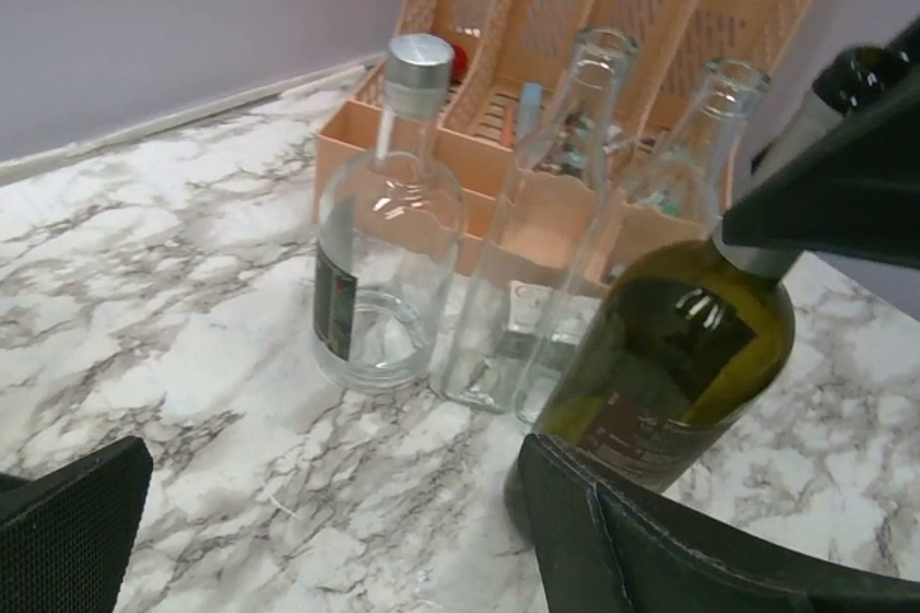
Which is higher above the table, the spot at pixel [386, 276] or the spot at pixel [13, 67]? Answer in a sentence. Of the spot at pixel [386, 276] and the spot at pixel [13, 67], the spot at pixel [386, 276] is higher.
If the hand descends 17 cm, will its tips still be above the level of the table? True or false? true
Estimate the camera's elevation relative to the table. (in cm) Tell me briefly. The lens's height over the table is 38.6 cm.
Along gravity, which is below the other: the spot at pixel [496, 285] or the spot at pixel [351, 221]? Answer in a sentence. Of the spot at pixel [496, 285] and the spot at pixel [351, 221], the spot at pixel [496, 285] is lower.
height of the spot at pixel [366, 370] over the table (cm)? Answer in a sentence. Relative to the table, the height of the spot at pixel [366, 370] is 2.9 cm.
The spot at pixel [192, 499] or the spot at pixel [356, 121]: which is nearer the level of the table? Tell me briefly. The one that's lower is the spot at pixel [192, 499].
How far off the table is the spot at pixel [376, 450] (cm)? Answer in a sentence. Measured up from the table, the spot at pixel [376, 450] is at 0.0 cm.
